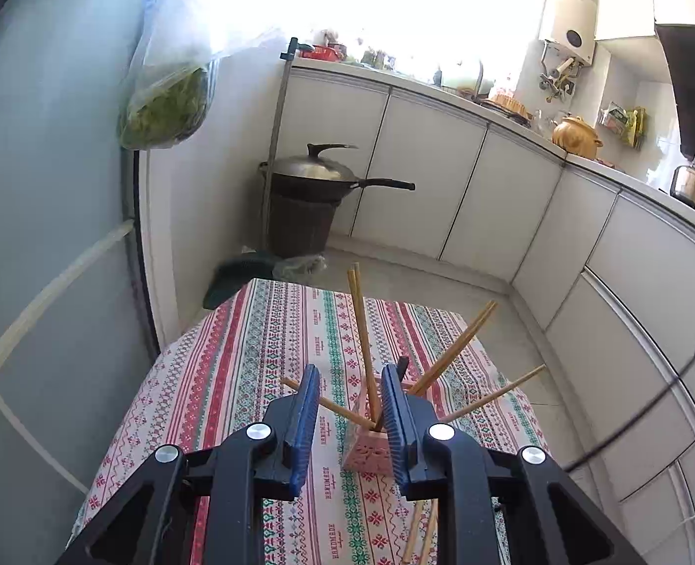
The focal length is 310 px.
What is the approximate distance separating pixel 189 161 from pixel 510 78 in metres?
1.731

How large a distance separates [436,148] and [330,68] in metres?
0.507

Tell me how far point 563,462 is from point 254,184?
138.9 cm

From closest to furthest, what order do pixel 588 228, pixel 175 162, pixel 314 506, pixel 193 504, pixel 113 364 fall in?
pixel 193 504 → pixel 314 506 → pixel 113 364 → pixel 175 162 → pixel 588 228

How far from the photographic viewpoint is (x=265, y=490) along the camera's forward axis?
63mm

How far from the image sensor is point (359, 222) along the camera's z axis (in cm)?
125.7

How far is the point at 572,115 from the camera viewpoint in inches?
48.82

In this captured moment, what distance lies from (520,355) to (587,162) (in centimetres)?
81.0

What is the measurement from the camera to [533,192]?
3.603 feet

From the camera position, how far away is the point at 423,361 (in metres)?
0.482

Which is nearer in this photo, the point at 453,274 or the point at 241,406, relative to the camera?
the point at 241,406

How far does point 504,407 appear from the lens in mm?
431

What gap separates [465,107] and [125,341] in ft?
4.044

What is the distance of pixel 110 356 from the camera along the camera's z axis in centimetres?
29.6

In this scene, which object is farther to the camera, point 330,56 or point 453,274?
point 453,274

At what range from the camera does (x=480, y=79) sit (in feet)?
3.918

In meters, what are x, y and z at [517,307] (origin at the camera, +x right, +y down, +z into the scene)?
(0.794, 0.108, 1.264)

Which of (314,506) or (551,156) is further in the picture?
(551,156)

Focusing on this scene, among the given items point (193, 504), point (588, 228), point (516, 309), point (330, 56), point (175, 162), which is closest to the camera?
point (193, 504)

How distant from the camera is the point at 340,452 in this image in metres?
0.323

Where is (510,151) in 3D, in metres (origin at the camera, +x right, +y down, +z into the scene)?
(0.656, -0.539, 1.029)

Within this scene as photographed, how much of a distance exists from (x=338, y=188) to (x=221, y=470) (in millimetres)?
911

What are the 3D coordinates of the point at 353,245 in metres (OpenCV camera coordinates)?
(0.028, -0.162, 1.314)
